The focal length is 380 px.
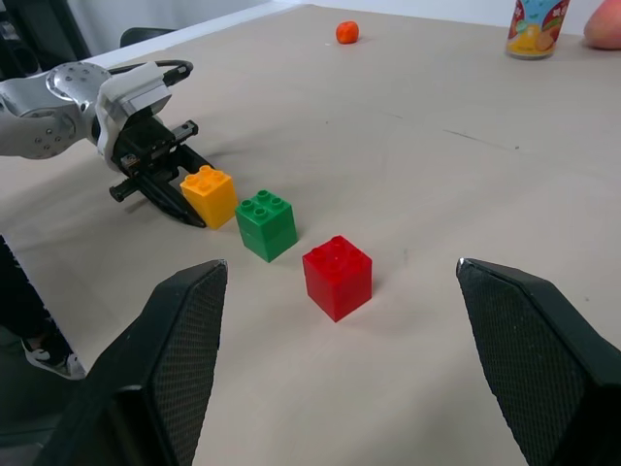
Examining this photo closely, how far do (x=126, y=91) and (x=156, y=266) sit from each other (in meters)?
0.128

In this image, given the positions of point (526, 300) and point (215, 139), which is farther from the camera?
point (215, 139)

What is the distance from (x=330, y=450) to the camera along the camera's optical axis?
171 mm

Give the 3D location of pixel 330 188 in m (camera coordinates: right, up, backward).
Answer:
(0.021, 0.036, -0.335)

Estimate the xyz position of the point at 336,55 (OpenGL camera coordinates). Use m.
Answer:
(0.049, 0.282, -0.621)

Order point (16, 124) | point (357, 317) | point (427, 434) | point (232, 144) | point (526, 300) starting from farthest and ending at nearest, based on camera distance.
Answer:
point (232, 144), point (16, 124), point (357, 317), point (427, 434), point (526, 300)

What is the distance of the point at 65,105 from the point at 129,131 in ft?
0.198

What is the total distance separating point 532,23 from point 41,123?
59.2 cm

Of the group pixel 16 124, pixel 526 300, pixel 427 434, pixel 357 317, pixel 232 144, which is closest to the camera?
pixel 526 300

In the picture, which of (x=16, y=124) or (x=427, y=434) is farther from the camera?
(x=16, y=124)

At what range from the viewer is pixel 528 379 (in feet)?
0.233

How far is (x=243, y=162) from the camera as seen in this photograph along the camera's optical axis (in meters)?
0.387

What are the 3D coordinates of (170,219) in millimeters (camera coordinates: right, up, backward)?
(-115, 9, -327)

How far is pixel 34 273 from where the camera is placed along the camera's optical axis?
295mm

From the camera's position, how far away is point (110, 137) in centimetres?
30.0

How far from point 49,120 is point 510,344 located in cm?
36.5

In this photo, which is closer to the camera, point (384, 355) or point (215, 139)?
point (384, 355)

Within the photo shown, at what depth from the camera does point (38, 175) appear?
414 mm

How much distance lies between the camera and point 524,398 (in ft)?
0.237

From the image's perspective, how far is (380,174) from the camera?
343 millimetres

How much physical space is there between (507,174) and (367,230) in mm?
137

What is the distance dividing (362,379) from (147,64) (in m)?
0.264

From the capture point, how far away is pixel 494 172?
32.6 cm
